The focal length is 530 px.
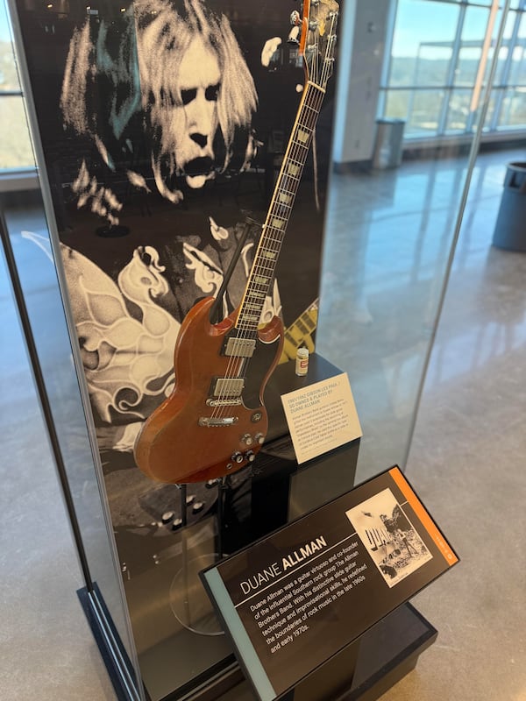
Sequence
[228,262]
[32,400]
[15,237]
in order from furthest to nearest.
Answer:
[32,400] > [228,262] > [15,237]

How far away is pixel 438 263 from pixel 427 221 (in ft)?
3.31

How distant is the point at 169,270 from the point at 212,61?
35cm

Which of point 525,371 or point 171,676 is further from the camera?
point 525,371

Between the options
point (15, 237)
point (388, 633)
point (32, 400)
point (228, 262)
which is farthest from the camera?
point (32, 400)

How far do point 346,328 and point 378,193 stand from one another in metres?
2.85

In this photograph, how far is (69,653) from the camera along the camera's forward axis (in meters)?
1.36

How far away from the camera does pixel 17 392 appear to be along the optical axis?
2328 mm

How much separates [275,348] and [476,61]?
7.33 meters

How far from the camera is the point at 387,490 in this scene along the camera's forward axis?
1.08 metres

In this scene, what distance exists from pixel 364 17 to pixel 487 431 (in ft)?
16.5

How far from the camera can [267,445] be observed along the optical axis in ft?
3.69

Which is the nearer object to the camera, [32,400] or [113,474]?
[113,474]

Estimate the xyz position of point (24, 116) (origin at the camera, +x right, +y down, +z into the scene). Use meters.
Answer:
(-0.31, -0.31, 0.70)

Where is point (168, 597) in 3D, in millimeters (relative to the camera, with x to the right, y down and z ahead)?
(-221, 580, 1251)

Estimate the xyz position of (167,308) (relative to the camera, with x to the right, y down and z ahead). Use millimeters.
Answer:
(-183, -79, 1013)

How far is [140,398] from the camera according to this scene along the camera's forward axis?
1061 millimetres

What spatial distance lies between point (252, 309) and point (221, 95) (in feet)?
1.19

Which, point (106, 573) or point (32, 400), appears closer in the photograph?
point (106, 573)

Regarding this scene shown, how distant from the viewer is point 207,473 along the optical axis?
107 centimetres

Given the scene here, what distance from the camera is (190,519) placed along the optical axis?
133 centimetres

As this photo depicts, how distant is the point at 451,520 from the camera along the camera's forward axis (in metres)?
1.76

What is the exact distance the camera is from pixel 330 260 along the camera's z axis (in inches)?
145
